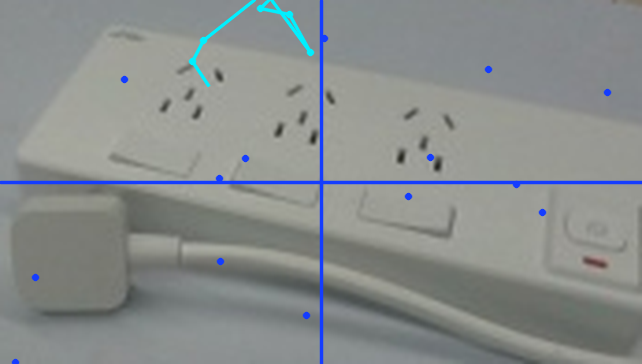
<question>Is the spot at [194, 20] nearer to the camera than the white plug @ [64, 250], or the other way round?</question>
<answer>the white plug @ [64, 250]</answer>
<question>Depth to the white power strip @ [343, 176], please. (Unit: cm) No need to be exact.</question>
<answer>approximately 28 centimeters</answer>
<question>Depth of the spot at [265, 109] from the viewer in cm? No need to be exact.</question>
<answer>approximately 30 centimeters</answer>
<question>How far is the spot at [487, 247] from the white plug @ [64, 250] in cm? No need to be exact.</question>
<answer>approximately 13 centimeters</answer>
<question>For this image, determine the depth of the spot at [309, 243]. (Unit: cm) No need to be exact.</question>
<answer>approximately 26 centimeters</answer>
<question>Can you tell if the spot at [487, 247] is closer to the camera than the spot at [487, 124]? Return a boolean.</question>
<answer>true</answer>
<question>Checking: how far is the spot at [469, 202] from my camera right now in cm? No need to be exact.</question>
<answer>approximately 27 centimeters</answer>
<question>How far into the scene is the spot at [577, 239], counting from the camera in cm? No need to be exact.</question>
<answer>approximately 26 centimeters</answer>
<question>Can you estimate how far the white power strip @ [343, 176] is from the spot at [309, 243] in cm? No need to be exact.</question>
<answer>approximately 3 centimeters</answer>
